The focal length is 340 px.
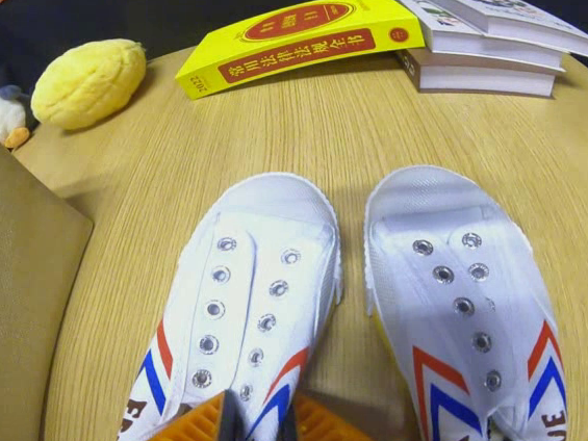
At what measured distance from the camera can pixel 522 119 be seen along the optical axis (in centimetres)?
24.0

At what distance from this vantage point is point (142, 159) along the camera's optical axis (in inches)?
12.44

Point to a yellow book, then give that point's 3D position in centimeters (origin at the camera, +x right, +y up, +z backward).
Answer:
(298,39), at (1.0, 20.8, -29.6)

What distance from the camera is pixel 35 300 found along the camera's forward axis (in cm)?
19.1

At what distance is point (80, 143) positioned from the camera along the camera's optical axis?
0.397 meters

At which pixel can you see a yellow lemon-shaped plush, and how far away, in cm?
(88,83), 33.9 cm

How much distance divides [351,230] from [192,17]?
62.2cm

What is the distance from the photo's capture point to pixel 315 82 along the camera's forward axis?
0.336 m

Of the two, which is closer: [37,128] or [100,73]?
[100,73]

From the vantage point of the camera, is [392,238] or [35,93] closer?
[392,238]

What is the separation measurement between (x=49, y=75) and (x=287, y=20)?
1.025ft

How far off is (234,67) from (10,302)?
1.071ft

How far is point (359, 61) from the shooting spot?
354 mm

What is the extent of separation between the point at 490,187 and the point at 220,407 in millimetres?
211

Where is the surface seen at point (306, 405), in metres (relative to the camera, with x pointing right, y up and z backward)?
(0.007, -0.084, -0.118)

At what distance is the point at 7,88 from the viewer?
1.354 feet

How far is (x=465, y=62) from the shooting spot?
0.261m

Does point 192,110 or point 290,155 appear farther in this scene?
point 192,110

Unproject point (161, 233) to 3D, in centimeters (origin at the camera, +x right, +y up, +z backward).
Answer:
(-9.7, -0.9, -23.8)
